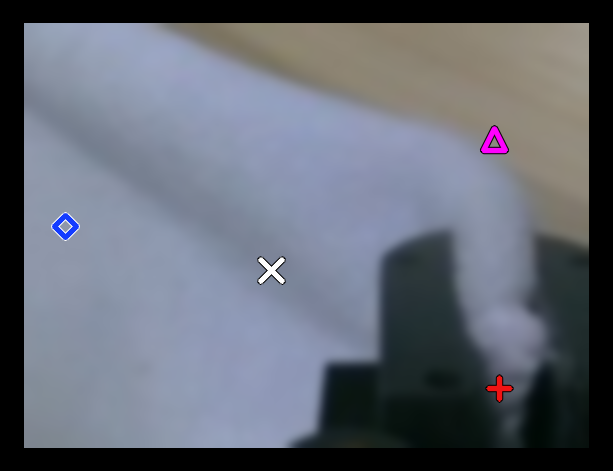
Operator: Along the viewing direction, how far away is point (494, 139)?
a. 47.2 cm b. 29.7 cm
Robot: b
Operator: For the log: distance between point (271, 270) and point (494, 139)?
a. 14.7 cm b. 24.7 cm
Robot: a
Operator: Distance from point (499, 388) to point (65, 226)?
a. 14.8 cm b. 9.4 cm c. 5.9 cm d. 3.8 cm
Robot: a
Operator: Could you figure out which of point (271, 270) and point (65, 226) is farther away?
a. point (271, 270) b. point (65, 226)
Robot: b
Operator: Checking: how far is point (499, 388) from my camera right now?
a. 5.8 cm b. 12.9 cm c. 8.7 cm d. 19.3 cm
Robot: c
